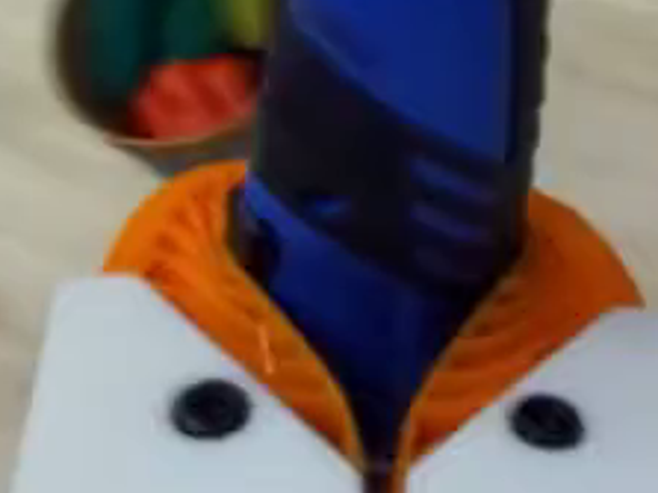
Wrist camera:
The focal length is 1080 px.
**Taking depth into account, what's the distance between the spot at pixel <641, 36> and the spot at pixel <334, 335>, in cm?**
about 41.6 cm

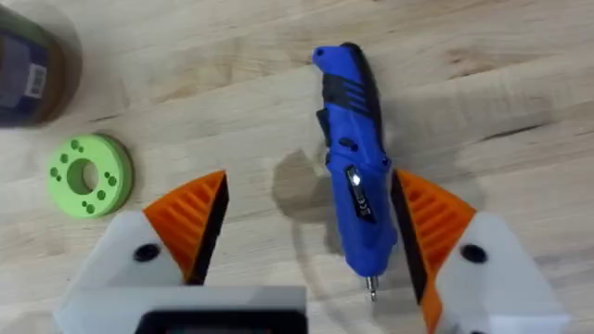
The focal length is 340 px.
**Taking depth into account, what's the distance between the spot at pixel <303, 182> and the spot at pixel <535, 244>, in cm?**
about 21.2 cm

